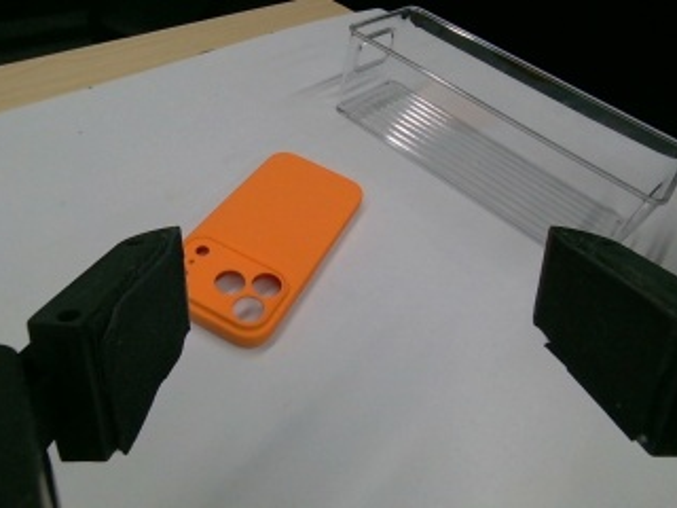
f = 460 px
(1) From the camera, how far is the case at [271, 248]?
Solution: It's about 27.9 centimetres away.
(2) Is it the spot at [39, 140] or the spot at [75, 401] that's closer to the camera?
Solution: I'd say the spot at [75, 401].
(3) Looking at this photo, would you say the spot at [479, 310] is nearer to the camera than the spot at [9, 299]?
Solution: No.
